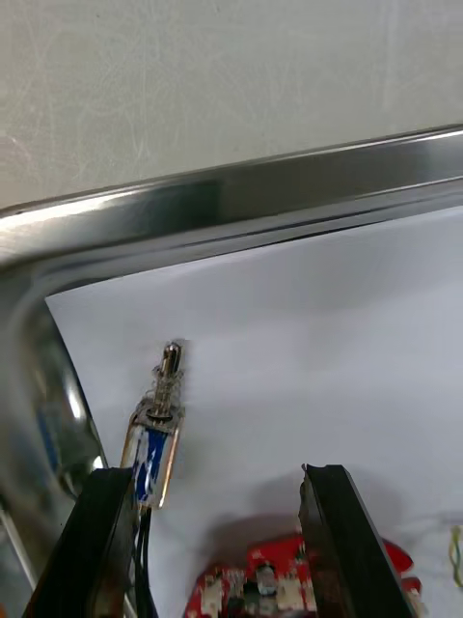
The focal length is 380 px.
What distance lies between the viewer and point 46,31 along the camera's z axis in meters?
0.097

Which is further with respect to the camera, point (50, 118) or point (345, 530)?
point (50, 118)

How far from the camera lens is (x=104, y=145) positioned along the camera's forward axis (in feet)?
0.344

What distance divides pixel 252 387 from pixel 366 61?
0.345 ft

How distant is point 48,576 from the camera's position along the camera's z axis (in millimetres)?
70

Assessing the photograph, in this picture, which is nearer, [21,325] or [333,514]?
[333,514]

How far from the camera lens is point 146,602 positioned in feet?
0.471

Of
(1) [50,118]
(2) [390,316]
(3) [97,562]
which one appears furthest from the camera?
(2) [390,316]

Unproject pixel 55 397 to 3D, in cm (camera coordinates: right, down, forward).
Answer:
(-5.0, 2.9, 11.4)

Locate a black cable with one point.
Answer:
(144,560)

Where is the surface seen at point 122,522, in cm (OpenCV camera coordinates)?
(-2.3, 5.1, 8.6)

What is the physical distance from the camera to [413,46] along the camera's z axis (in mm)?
109

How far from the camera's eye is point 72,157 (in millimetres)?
105

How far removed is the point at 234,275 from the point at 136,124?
0.168 feet

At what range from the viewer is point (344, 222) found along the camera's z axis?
0.379ft

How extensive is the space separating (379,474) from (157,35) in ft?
0.537

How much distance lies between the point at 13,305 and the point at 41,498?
5.7 centimetres

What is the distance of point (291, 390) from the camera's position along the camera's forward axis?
0.130 m
